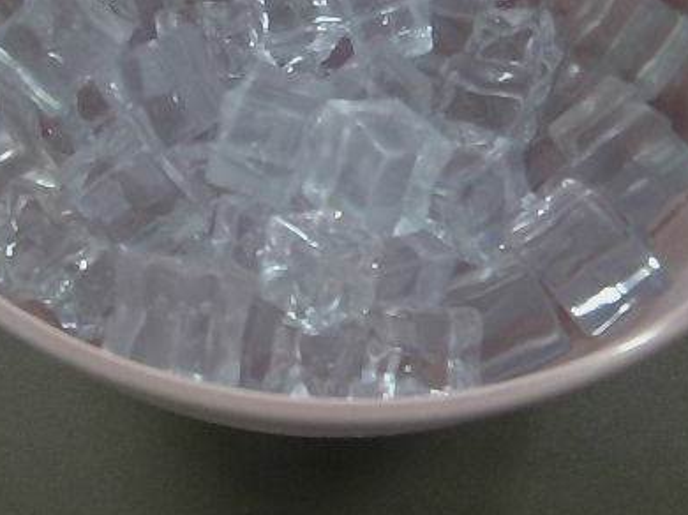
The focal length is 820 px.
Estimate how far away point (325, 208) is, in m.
0.174
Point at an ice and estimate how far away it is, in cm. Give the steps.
Location: (590, 256)
Edge pixels: (540, 201), (632, 306)
Size in the image = sqrt((632 - 540)**2 + (306 - 201)**2) = 140 px
Real size ~ 2.8 cm
Distance from the camera = focal length * real size / size in the image = 820 * 2.8 / 140 = 16.4 cm
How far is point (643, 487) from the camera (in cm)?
20.4
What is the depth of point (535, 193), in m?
0.184
